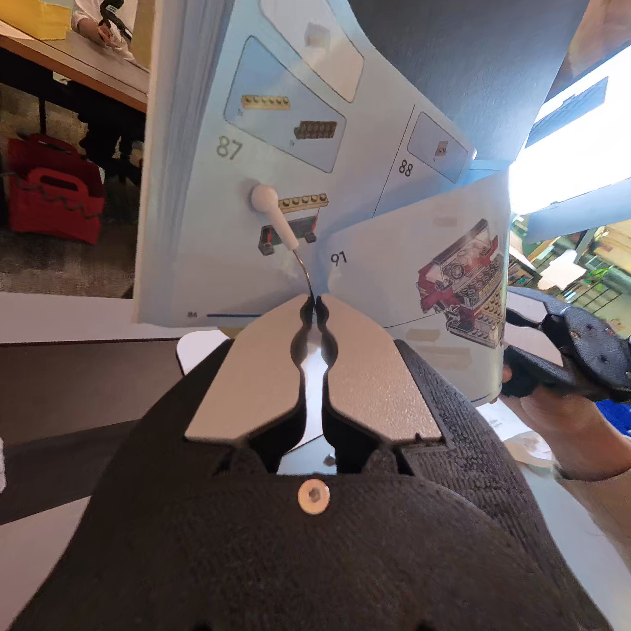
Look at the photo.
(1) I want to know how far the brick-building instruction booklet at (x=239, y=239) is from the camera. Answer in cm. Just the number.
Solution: 10.1
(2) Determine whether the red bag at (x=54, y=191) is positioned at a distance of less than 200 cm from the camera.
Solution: yes
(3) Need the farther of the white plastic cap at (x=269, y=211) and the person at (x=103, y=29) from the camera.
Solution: person
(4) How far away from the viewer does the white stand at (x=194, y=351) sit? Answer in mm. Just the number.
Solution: 293
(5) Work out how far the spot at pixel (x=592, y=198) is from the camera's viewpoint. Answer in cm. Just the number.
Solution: 50.2
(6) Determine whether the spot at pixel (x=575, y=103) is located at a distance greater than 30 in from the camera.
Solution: no
